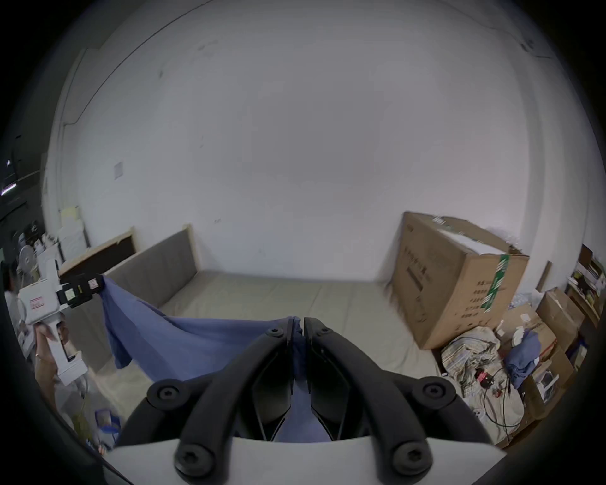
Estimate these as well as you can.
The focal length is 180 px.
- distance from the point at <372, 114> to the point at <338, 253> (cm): 87.5
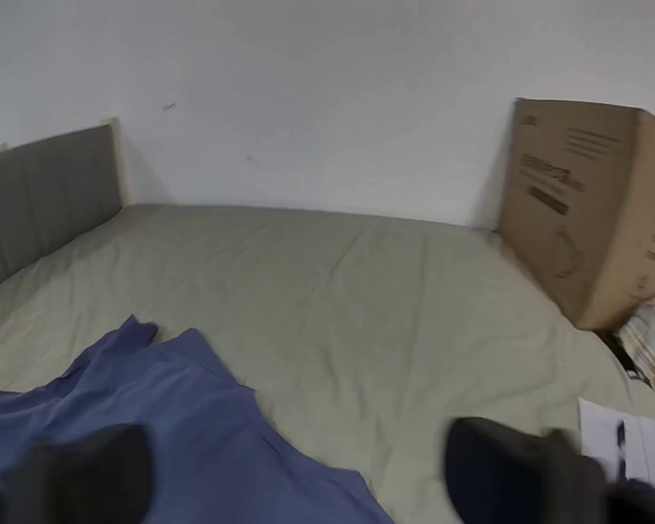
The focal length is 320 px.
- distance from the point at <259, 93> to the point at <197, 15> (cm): 38.9
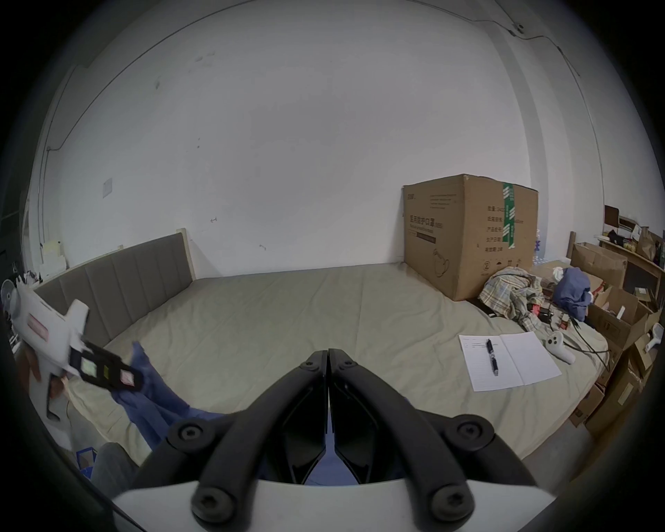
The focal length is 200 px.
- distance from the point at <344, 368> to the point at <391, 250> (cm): 123.8
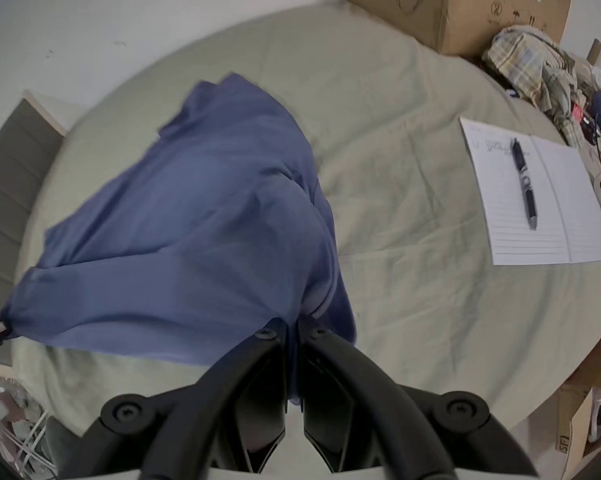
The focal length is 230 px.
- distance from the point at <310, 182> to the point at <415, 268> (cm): 13.6
